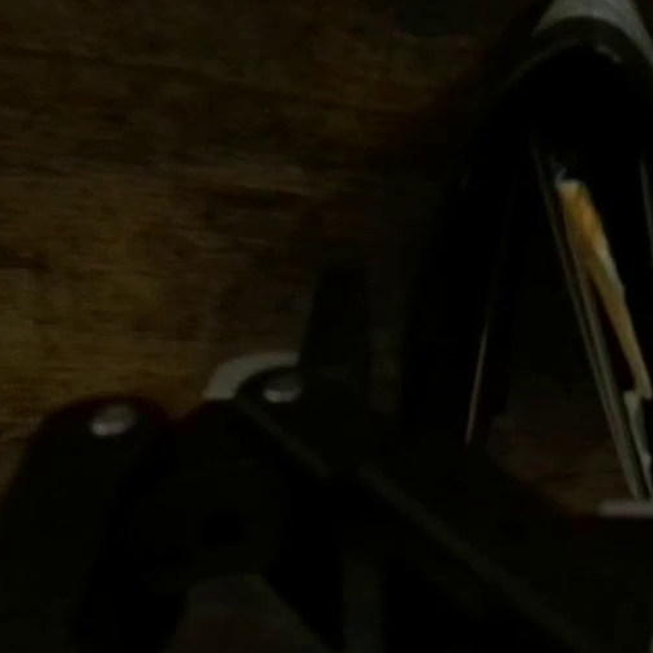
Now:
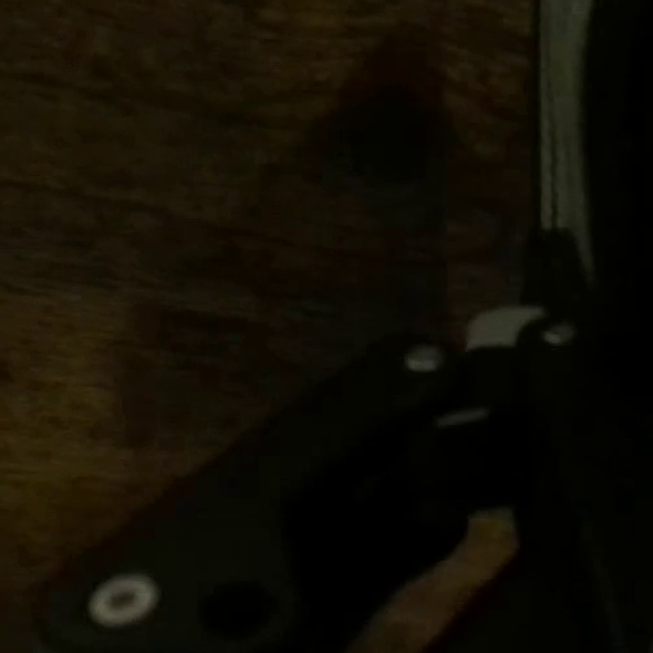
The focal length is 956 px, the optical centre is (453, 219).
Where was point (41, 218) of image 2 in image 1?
[69, 90]
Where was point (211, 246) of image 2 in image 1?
[254, 115]
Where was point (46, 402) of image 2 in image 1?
[88, 294]
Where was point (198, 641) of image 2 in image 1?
on the gripper
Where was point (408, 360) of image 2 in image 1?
on the gripper
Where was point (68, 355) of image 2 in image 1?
[108, 241]
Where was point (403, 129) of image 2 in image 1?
out of view
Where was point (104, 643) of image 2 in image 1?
on the gripper
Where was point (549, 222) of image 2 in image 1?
moved
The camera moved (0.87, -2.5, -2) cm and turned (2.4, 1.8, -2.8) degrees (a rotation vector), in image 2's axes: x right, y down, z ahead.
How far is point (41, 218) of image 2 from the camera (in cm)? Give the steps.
In image 1: (69, 90)
Lens distortion: small
Corrected for the turn = (69, 90) rotated by (-2.4, -1.8, 2.8) degrees = (42, 110)
Parallax in y = 110 - 218 = -108 px
Pixels from centre = 110 - 219 = -109 px
Depth = (focal length * move down - pixels from centre * move ahead) / parallax = (956 * (-2.5) - (-109) * (-2)) / (-108) = (-2390 - 218) / (-108) = -2608 / (-108) = 24.1 cm
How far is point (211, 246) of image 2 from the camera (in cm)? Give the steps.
In image 1: (254, 115)
Lens distortion: small
Corrected for the turn = (254, 115) rotated by (-2.4, -1.8, 2.8) degrees = (228, 144)
Parallax in y = 144 - 246 = -102 px
Pixels from centre = 144 - 219 = -75 px
Depth = (focal length * move down - pixels from centre * move ahead) / parallax = (956 * (-2.5) - (-75) * (-2)) / (-102) = (-2390 - 150) / (-102) = -2540 / (-102) = 24.9 cm
